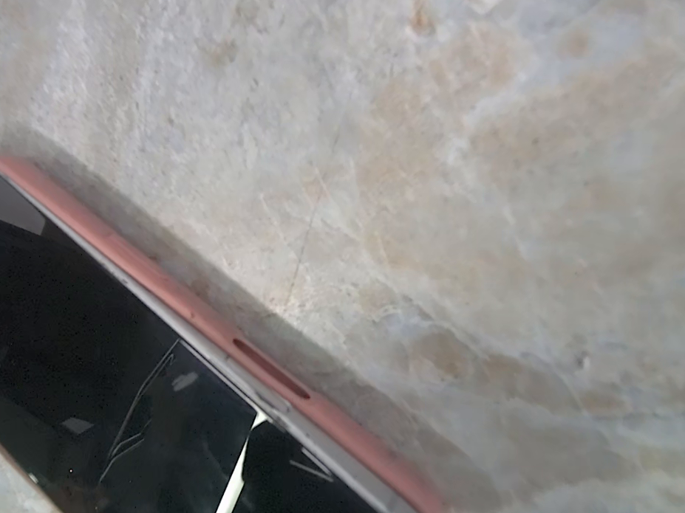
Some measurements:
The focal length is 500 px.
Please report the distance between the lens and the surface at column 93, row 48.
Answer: ~4.8 inches
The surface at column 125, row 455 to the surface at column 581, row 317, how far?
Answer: ~4.1 inches
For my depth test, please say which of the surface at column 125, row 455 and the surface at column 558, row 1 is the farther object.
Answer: the surface at column 125, row 455
